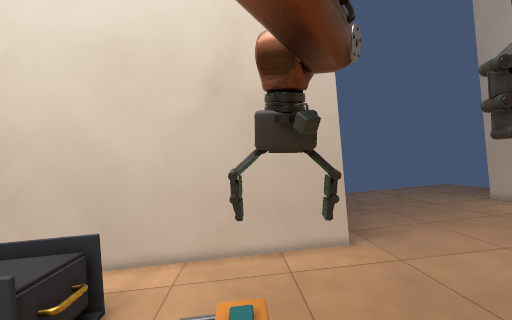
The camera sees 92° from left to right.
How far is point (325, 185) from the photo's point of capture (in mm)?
417

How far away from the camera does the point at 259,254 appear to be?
0.837m

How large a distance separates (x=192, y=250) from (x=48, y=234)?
45.7cm

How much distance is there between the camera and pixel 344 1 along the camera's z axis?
25.4 centimetres

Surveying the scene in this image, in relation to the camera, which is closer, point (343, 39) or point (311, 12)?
point (311, 12)

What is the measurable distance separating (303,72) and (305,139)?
0.095 meters

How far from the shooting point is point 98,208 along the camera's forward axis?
80.5cm

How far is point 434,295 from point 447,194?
1.430 meters

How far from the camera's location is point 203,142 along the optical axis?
0.832 metres

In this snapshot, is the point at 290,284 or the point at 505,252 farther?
the point at 505,252

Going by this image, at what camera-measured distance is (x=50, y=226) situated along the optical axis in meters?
0.794

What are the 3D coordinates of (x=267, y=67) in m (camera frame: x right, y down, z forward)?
(0.017, -0.135, 0.362)

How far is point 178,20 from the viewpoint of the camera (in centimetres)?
83.4

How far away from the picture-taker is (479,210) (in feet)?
3.853

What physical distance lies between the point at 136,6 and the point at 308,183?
82.7 cm

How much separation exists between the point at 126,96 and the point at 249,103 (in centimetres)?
40.5

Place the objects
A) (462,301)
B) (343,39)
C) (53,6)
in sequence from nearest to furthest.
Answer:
1. (343,39)
2. (462,301)
3. (53,6)

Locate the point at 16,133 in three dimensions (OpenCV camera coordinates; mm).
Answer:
(-764, -85, 792)

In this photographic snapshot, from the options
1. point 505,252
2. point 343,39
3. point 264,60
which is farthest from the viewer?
point 505,252

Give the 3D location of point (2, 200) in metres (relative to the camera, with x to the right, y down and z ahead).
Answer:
(-0.802, 0.128, 0.785)

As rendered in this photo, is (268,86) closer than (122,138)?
Yes

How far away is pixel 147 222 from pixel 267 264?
1.349ft

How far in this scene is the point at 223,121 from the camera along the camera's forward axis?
2.748 feet
